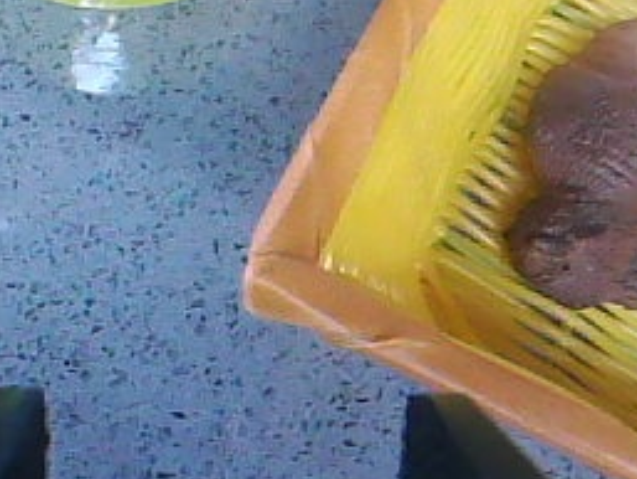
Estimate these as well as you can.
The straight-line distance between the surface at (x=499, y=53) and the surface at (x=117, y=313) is 11.5 cm.
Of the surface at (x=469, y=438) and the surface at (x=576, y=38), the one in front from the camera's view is the surface at (x=469, y=438).
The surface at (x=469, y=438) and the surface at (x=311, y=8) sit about 25.3 cm from each other.
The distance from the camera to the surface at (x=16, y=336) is 29.8 cm.
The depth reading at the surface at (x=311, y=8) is 34.8 cm.
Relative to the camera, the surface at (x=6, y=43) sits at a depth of 33.2 cm.
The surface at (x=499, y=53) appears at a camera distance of 30.5 cm.
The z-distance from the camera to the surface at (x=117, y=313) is 30.3 cm.
